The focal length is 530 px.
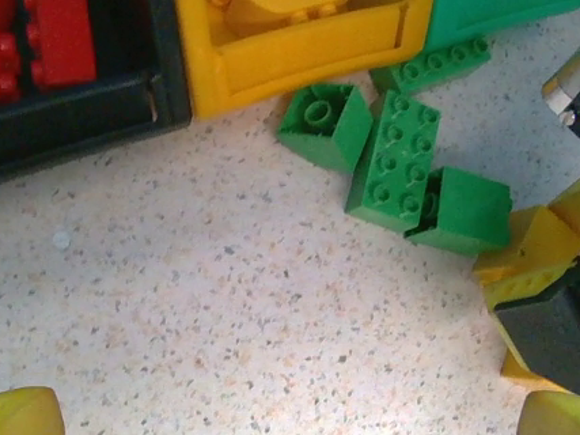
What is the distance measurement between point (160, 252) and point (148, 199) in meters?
0.025

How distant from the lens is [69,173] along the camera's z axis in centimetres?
22.9

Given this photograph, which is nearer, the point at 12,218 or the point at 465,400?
the point at 12,218

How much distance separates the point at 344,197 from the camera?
267mm

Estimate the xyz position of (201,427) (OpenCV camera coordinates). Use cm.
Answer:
(-3.8, 9.0, 22.5)

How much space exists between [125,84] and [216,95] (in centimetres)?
3.6

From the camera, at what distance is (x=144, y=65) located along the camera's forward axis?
0.701ft

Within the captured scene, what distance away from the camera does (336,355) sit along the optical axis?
9.85 inches

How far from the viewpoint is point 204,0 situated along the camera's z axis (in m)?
0.191

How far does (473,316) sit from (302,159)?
0.121 metres

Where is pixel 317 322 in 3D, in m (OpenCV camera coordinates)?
(0.013, 0.050, 0.250)

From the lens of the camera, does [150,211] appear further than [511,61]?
No

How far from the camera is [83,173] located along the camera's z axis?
231 millimetres

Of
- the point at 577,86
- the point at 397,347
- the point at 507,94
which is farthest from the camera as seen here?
the point at 507,94

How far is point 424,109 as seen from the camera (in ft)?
0.867

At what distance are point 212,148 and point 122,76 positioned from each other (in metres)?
0.062

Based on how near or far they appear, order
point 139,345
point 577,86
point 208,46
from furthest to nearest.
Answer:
point 139,345 → point 208,46 → point 577,86

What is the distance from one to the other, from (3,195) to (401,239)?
0.187 meters

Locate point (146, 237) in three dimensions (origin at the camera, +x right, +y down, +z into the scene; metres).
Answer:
(-0.064, 0.009, 0.234)

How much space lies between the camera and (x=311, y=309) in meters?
0.251

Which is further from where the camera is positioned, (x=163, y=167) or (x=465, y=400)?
(x=465, y=400)

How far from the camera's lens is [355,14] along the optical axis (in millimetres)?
236
